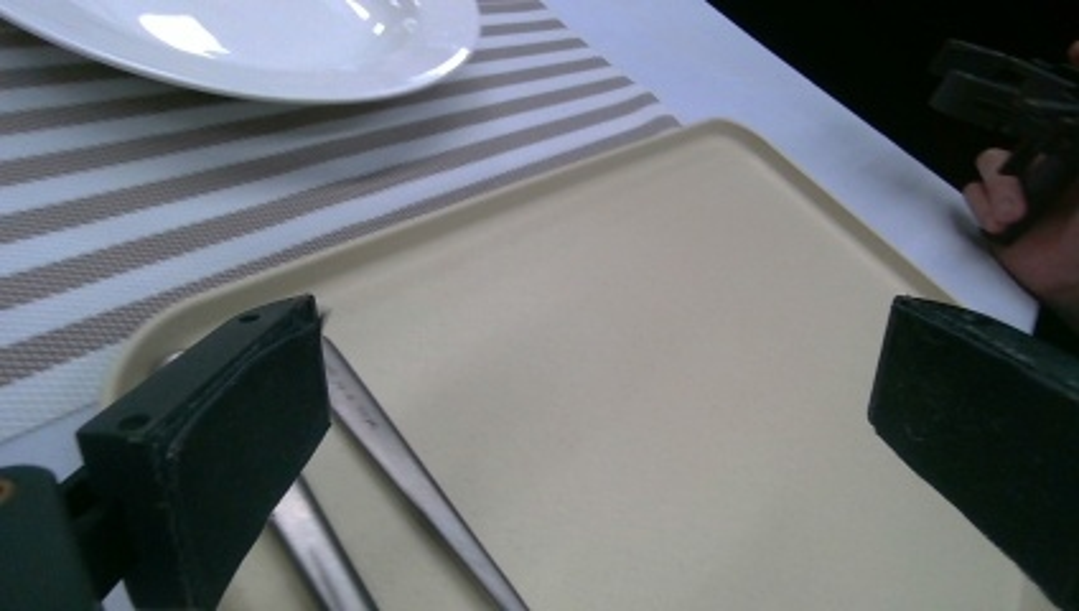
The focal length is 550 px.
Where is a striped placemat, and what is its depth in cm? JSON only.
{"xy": [174, 187], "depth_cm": 19.2}
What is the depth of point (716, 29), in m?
0.52
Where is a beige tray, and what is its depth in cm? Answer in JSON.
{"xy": [609, 329], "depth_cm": 22.4}
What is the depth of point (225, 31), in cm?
24.4
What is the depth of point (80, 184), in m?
0.18
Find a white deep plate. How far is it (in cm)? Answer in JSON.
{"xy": [260, 49], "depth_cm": 24.6}
